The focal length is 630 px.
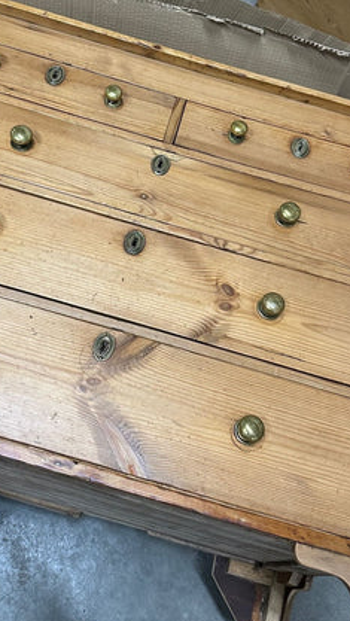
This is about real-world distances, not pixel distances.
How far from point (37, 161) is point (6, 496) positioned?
972mm

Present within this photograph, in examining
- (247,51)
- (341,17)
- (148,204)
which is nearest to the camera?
(148,204)

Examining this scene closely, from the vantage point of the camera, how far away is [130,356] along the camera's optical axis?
129cm

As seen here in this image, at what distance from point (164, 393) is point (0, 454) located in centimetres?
33

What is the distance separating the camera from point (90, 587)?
1831 mm

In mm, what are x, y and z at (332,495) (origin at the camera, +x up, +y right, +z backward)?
(-350, 300, -1262)

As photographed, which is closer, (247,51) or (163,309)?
(163,309)

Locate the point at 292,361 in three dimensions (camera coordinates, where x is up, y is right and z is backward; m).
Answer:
(-0.10, 0.24, -1.34)

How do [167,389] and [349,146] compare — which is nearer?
[167,389]

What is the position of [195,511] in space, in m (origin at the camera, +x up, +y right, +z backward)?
(-0.36, 0.04, -1.20)

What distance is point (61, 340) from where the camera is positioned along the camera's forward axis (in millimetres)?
1277

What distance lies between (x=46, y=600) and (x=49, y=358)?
893mm

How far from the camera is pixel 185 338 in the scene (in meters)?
1.32

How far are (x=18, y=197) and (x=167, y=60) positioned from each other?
0.57 meters

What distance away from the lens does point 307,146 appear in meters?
1.56

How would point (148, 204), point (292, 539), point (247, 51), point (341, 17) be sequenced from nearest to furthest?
1. point (292, 539)
2. point (148, 204)
3. point (247, 51)
4. point (341, 17)

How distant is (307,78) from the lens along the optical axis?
1901mm

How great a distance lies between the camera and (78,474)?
1.18 metres

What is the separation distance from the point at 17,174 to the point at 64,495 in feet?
2.65

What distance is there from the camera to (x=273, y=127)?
5.20 feet

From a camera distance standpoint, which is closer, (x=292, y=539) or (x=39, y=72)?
(x=292, y=539)

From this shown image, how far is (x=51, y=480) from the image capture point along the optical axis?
4.66 ft

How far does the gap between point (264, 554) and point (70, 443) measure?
2.02 ft
